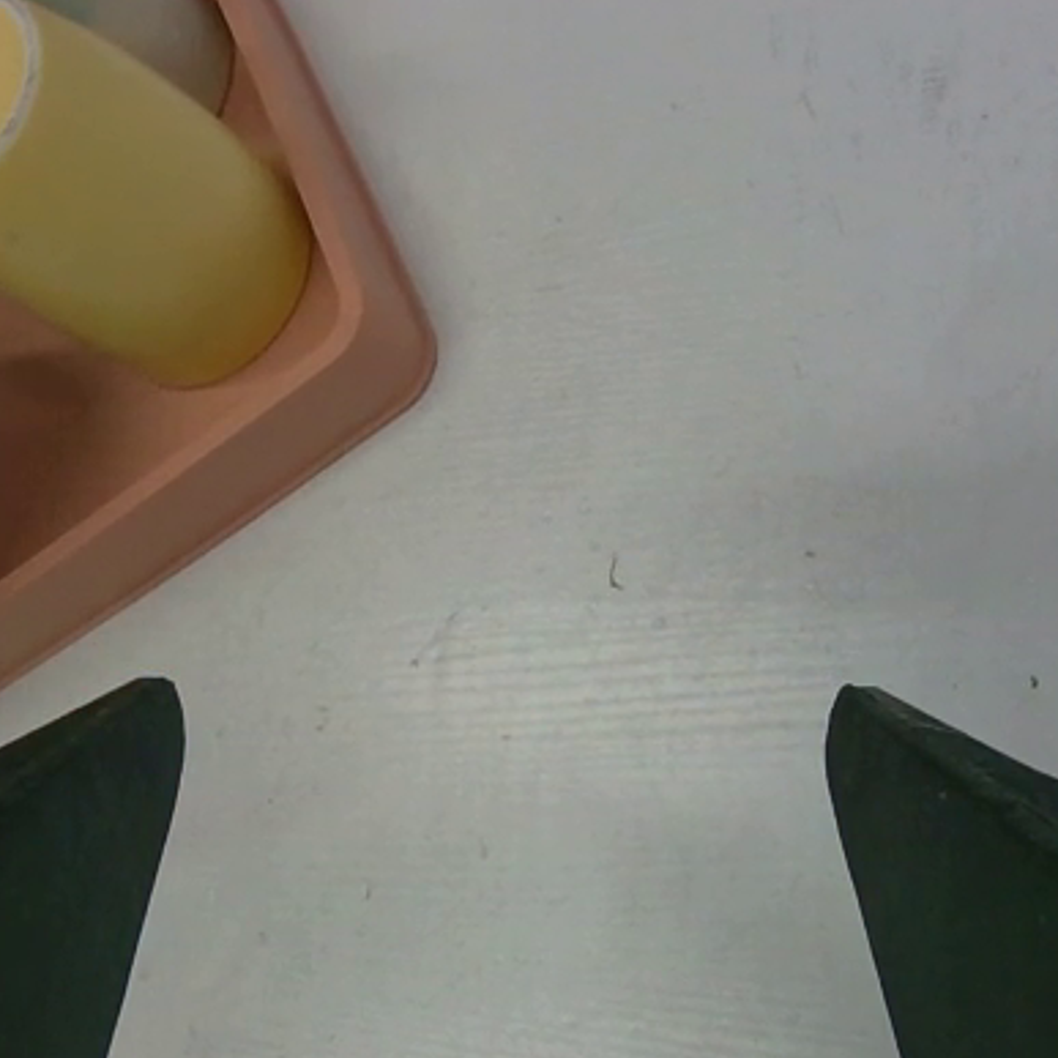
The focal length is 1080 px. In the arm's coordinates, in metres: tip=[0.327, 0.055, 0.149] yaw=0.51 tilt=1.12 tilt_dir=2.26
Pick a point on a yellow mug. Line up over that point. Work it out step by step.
Yellow mug: at (66, 173)
Spot straight below the gripper: (708, 760)
Gap right in the picture ~ -0.132 m
Gap up in the picture ~ 0.138 m
Picture right, in the arm's axes = (cos(yaw), sin(yaw)) = (cos(0.51), sin(0.51)) = (0.873, 0.488)
Picture up, in the arm's axes = (-sin(yaw), cos(yaw)) = (-0.488, 0.873)
Move = gap right * picture right + gap up * picture up = -0.132 * (0.873, 0.488) + 0.138 * (-0.488, 0.873) = (-0.183, 0.056) m
New position = tip + move = (0.327, 0.055) + (-0.183, 0.056) = (0.144, 0.111) m
Distance to move = sqrt((-0.183)**2 + 0.056**2) = 0.191 m
Lined up before moving (within 0.02 m)? 0.191 >= 0.02, so no
